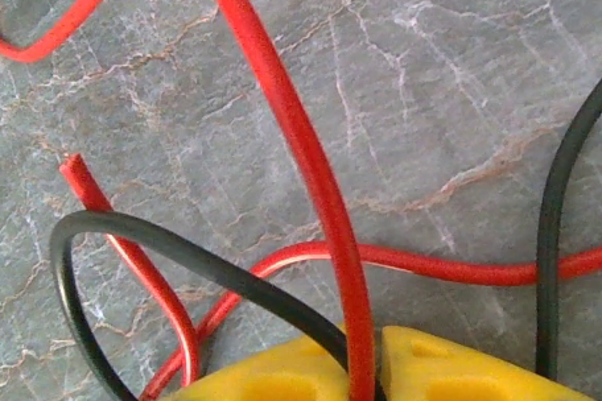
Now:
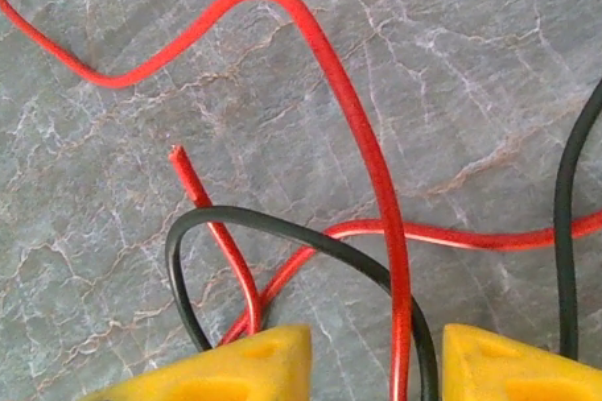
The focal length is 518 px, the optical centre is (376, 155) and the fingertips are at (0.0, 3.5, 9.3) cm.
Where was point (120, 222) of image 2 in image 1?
[36, 231]
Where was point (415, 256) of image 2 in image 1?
[388, 286]
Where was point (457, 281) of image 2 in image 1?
[440, 319]
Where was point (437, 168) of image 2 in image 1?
[418, 177]
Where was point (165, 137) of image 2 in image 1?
[89, 130]
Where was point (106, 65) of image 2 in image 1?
[19, 39]
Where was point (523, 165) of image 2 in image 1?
[526, 177]
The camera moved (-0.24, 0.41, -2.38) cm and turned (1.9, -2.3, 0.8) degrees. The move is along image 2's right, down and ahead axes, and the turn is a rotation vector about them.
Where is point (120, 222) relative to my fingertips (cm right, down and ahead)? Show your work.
In image 1: (36, 231)
Lens distortion: small
Without the rotation = (36, 231) rotated by (-1.9, 2.3, -0.8) degrees = (64, 251)
Parallax in x = 64 - 120 = -56 px
Pixels from centre = 64 - 376 = -312 px
Depth = (focal length × move right - pixels from centre × move ahead) / parallax = (518 × (-0.24) - (-312) × (-2.38)) / (-56) = (-124.32 - 742.56) / (-56) = -866.88 / (-56) = 15.5 cm
Right of the camera = (x - centre x) × depth / focal length = (120 - 376) × 15.5 / 518 = -7.7 cm
Down from the camera = (y - centre y) × depth / focal length = (222 - 155) × 15.5 / 518 = 2.0 cm
Offset = (right, down, depth) - fingertips = (-7.7, 2.0, 15.5) - (0.0, 3.5, 9.3) = (-7.7, -1.5, 6.2) cm
Is that point where the fingertips would close? no
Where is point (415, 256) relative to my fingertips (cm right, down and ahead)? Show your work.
In image 1: (388, 286)
Lens distortion: small
Without the rotation = (388, 286) rotated by (-1.9, 2.3, -0.8) degrees = (411, 304)
Parallax in y = 304 - 256 = 48 px
Pixels from centre = 304 - 155 = 149 px
Depth = (focal length × move down - pixels from centre × move ahead) / parallax = (518 × 0.41 - 149 × (-2.38)) / 48 = (212.38 - (-354.62)) / 48 = 567 / 48 = 11.8 cm
Right of the camera = (x - centre x) × depth / focal length = (415 - 376) × 11.8 / 518 = 0.9 cm
Down from the camera = (y - centre y) × depth / focal length = (256 - 155) × 11.8 / 518 = 2.3 cm
Offset = (right, down, depth) - fingertips = (0.9, 2.3, 11.8) - (0.0, 3.5, 9.3) = (0.9, -1.2, 2.5) cm
Is that point where the fingertips would close? no
